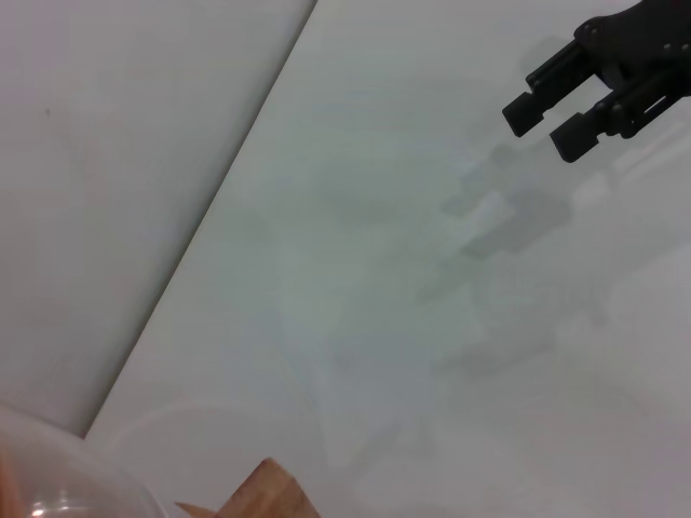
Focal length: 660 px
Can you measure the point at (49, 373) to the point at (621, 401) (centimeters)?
33.6 cm.
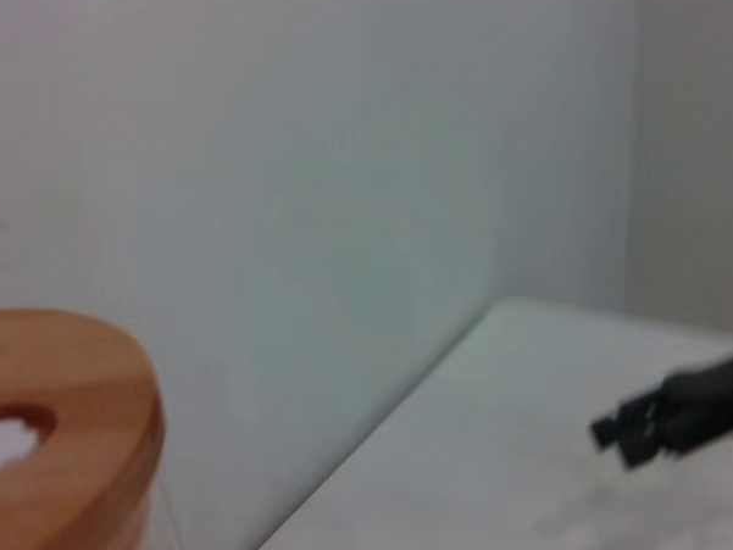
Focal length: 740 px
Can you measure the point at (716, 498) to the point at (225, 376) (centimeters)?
37.9 cm.
